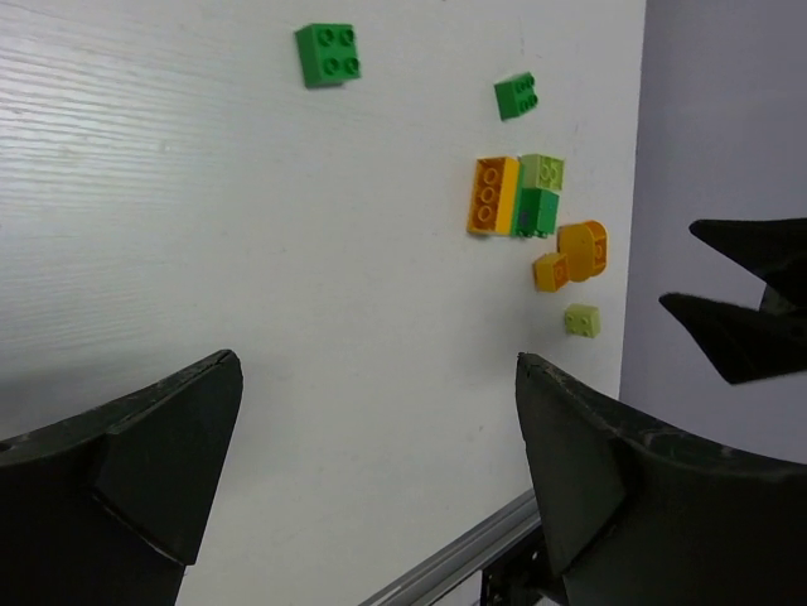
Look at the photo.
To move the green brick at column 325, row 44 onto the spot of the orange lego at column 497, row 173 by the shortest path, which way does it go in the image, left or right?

right

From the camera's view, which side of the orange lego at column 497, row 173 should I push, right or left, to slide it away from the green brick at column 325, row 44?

left

